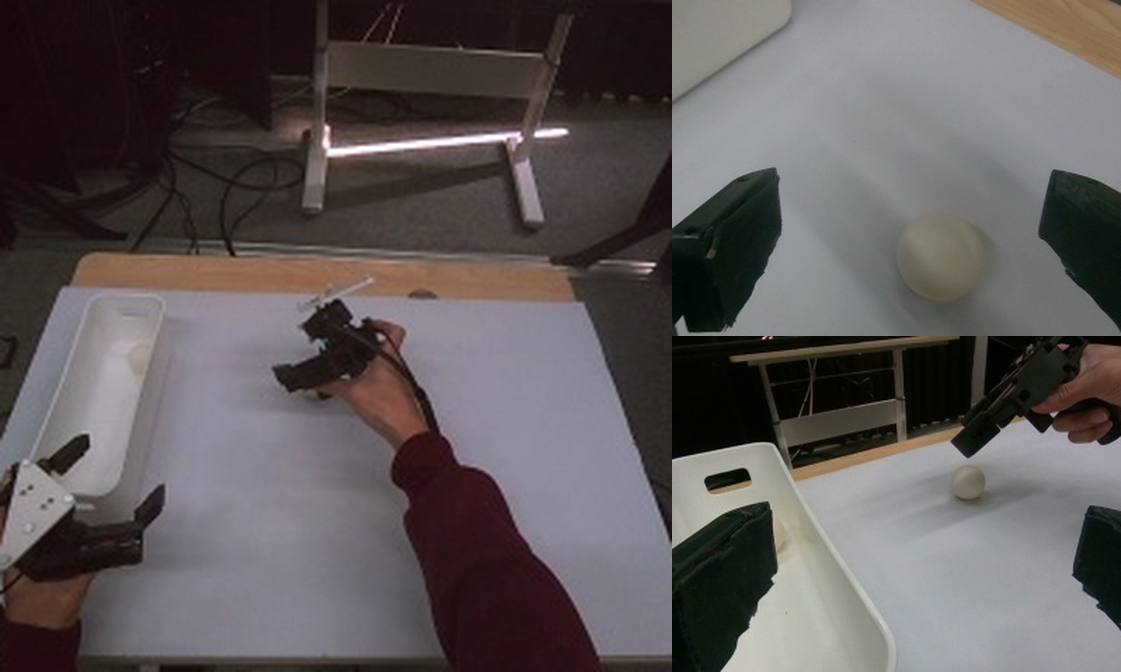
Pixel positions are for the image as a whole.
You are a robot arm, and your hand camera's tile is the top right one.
How wide does the cream ball at pixel (940, 257) measure?
around 46 mm
What's the z-distance of the cream ball at pixel (940, 257) from the camera?
around 160 mm
